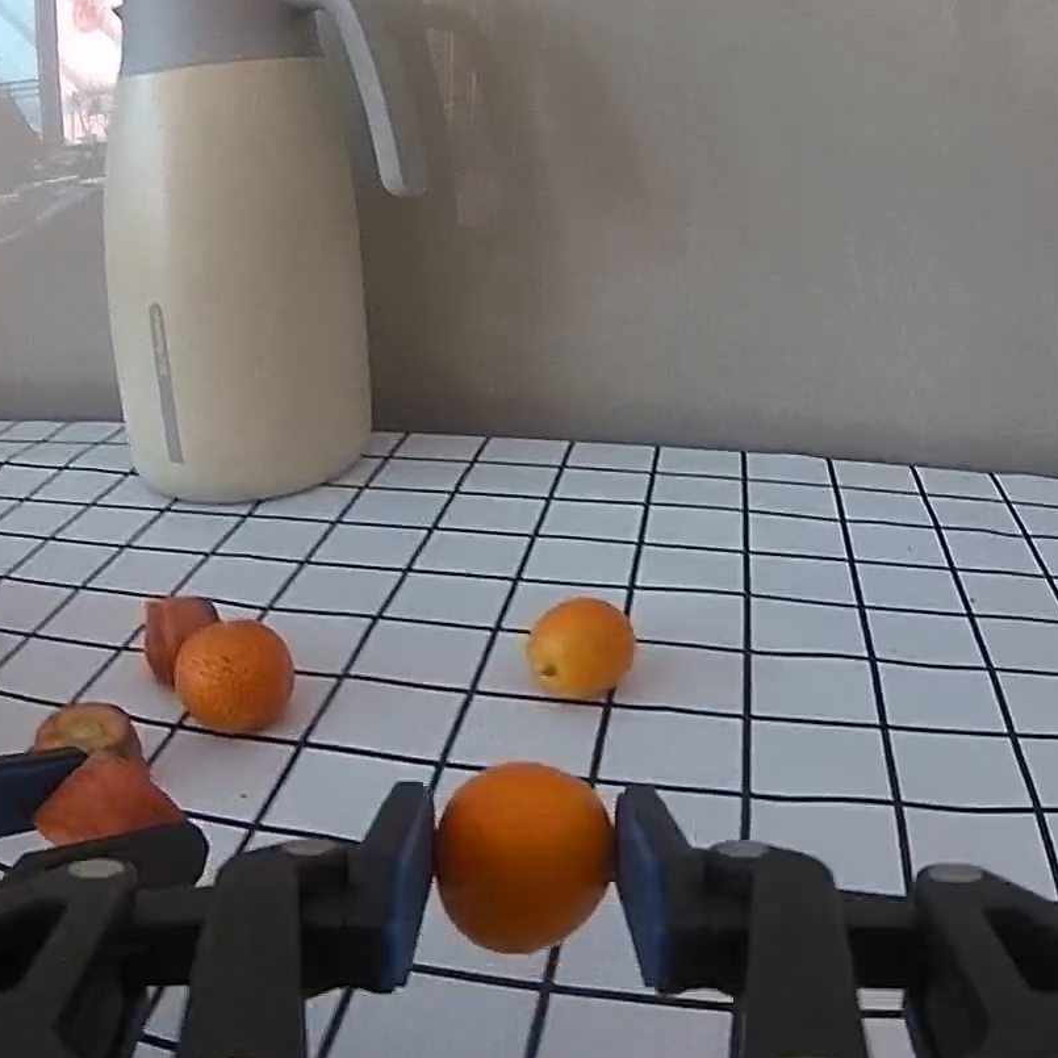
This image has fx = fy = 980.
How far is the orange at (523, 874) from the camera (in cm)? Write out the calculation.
True size ≈ 2.7 cm
Edge pixels: (523, 762), (523, 953)
Size in pixels = 953 - 762 = 191 px
Depth = focal length · true size / size in pixels = 980 · 2.7 / 191 = 13.9 cm
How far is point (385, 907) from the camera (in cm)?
9.7
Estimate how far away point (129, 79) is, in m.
0.395
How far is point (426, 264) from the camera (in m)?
0.539
